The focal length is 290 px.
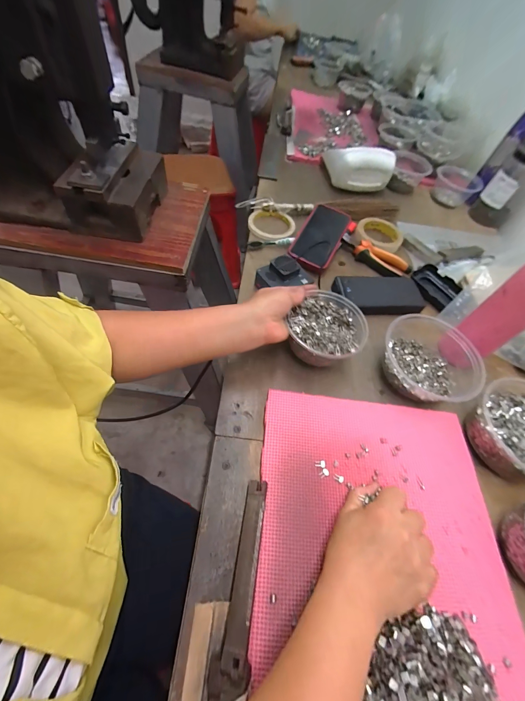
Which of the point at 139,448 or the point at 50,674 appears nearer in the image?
the point at 50,674

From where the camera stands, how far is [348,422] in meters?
0.374

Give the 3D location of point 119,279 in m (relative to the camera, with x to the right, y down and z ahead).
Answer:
(-0.298, -0.148, 0.598)

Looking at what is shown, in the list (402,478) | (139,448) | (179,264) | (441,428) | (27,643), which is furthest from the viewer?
(139,448)

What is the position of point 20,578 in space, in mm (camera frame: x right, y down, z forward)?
(-157, 147, 185)

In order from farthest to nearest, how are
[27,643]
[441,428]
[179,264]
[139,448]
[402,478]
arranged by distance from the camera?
1. [139,448]
2. [179,264]
3. [441,428]
4. [402,478]
5. [27,643]

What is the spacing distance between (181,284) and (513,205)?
798 mm

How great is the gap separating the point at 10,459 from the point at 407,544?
1.056ft

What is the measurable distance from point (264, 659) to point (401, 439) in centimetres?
26.3

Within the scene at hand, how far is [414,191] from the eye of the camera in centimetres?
73.4

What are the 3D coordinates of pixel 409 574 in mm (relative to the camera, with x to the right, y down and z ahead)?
(126, 192, 245)

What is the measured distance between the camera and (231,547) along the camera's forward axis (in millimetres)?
300

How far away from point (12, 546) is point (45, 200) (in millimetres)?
602

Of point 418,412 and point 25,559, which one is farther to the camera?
point 418,412

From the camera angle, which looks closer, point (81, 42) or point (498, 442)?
point (498, 442)

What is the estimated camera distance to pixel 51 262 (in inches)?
22.30

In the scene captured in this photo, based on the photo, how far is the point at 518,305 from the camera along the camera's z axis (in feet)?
1.197

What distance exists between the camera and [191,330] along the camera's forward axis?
334 millimetres

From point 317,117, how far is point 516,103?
0.798 m

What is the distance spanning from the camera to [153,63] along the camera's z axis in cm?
106.3

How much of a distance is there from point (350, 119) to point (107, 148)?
75.6 cm

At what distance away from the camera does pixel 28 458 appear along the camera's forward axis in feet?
0.663

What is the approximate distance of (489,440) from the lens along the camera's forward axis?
1.165 feet
